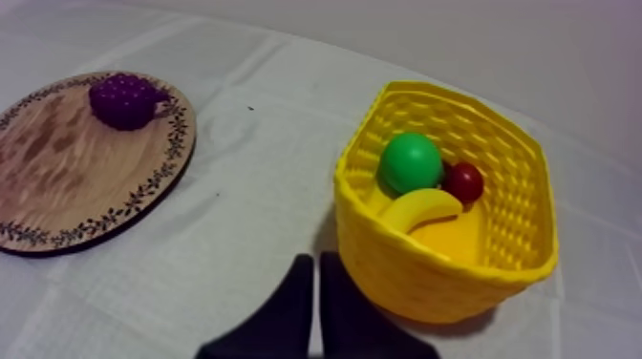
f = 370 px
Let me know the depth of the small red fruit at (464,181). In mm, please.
The depth is 374 mm.
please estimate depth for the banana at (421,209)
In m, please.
Around 0.344 m.
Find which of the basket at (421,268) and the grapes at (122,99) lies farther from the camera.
My answer is the grapes.
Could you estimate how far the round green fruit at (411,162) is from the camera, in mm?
359 mm or so.
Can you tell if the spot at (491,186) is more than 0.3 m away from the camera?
yes
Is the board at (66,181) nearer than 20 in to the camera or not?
yes
